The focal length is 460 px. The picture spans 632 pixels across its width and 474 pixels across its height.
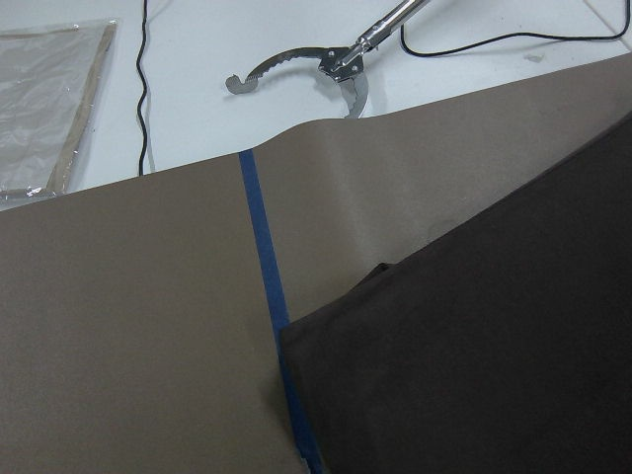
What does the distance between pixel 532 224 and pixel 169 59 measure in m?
0.462

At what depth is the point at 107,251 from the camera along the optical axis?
0.961ft

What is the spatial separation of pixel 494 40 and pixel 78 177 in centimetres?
46.7

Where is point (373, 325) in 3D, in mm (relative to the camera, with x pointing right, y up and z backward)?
(29, -44, -235)

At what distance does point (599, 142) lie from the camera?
0.947 feet

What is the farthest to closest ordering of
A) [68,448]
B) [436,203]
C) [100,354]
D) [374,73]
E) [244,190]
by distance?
[374,73] > [244,190] > [436,203] > [100,354] > [68,448]

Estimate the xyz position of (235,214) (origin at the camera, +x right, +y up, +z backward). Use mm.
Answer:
(-52, 16, -297)

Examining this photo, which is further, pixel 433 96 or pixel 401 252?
pixel 433 96

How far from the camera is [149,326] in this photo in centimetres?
26.4

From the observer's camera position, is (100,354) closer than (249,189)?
Yes

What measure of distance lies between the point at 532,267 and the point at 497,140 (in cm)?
10.1

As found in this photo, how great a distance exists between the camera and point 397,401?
217 mm

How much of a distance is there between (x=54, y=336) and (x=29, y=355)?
0.017 m

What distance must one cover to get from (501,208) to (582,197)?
0.045 meters

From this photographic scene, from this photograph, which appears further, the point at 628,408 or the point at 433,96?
the point at 433,96

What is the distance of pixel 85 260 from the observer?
0.291 m

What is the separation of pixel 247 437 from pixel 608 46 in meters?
0.525

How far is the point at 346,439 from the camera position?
0.705 feet

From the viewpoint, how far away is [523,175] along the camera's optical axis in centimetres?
28.8

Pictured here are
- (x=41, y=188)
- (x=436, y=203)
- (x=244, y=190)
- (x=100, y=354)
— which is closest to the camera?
(x=100, y=354)

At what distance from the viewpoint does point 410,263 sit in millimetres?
253

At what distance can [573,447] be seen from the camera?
7.90 inches

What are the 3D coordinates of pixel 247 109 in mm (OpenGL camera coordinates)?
(-74, 140, -491)
